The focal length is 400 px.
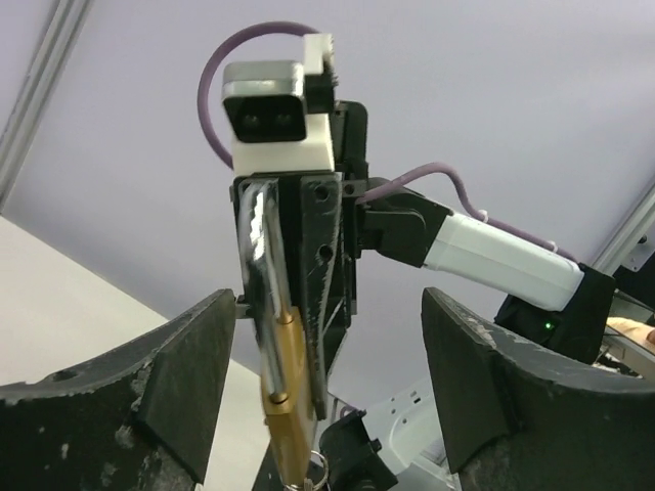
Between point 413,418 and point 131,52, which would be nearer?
point 413,418

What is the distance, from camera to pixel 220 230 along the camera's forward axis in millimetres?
751

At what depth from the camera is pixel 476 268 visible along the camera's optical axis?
0.36 meters

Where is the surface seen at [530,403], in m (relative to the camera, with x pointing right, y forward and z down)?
(0.034, 0.068, 0.027)

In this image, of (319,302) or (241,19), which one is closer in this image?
(319,302)

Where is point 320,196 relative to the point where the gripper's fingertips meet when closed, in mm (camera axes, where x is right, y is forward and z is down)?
(-5, 65, -45)

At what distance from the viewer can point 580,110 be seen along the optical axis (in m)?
0.66

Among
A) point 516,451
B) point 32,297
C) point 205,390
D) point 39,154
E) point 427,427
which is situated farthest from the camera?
point 39,154

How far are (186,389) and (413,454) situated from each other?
15.71 inches

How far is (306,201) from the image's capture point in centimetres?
21.1

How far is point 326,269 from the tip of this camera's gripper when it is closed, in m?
0.06

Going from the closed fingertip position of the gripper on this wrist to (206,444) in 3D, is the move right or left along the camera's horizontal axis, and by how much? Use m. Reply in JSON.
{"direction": "left", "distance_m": 0.034}

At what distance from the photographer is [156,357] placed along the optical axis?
0.09m

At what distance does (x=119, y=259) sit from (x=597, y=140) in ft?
2.94

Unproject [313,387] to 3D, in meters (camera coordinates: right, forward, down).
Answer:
(-0.010, 0.192, 0.069)

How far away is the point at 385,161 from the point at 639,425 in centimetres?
67.8

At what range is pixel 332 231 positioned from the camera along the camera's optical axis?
212 millimetres

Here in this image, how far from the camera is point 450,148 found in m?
0.69

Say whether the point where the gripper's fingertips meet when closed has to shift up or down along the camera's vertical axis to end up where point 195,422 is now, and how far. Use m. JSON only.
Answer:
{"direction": "down", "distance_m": 0.028}

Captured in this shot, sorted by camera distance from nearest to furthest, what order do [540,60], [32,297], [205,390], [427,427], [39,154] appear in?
[205,390] → [427,427] → [32,297] → [540,60] → [39,154]

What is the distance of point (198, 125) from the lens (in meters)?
0.72

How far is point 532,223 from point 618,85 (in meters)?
0.26

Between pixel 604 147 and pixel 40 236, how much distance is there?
105.8 cm

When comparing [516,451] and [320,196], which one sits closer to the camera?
[516,451]

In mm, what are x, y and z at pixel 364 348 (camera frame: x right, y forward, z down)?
(59, 761, 197)

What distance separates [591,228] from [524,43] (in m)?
0.33

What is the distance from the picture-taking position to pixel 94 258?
2.569 feet
